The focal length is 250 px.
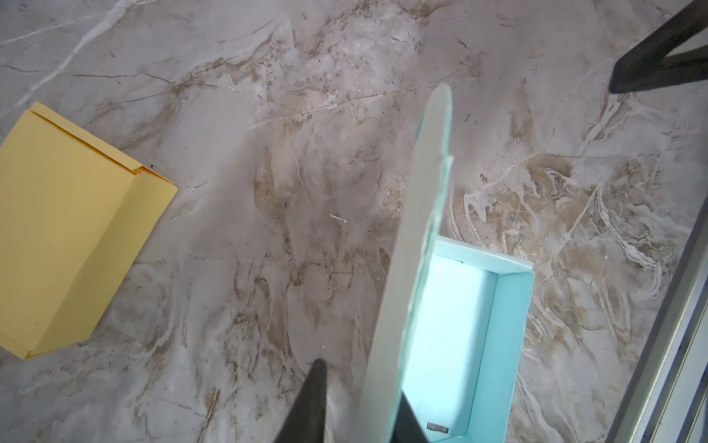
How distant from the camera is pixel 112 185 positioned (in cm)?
18.9

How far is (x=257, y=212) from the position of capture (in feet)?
0.77

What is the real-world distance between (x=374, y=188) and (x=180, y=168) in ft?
0.60

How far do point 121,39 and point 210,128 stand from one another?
0.12 metres

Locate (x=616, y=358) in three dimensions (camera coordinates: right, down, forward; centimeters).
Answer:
(24.6, 11.9, 23.3)

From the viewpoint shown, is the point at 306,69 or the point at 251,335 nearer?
the point at 251,335

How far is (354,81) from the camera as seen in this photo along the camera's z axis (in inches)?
9.90

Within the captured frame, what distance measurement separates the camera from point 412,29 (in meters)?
0.26

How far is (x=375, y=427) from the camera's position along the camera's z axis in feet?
0.20

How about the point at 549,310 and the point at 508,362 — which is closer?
the point at 508,362

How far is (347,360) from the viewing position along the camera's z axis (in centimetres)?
22.2

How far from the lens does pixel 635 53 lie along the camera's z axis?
0.11 m

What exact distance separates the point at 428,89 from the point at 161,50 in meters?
0.26

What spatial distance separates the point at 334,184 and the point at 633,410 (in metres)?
0.34

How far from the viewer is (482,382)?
0.716ft

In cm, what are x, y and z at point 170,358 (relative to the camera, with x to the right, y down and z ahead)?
(-16.5, 11.5, 21.6)

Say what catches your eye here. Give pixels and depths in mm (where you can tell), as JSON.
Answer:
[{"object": "lid", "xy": [414, 249]}, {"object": "folded yellow box", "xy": [69, 230], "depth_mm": 183}]
